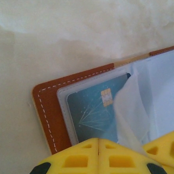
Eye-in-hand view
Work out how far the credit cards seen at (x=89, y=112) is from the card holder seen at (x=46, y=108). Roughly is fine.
0.03m.
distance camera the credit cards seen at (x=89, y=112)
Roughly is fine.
0.10m.
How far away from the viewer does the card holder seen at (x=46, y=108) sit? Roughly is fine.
0.09m.
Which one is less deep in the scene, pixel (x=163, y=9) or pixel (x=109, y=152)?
Pixel (x=109, y=152).
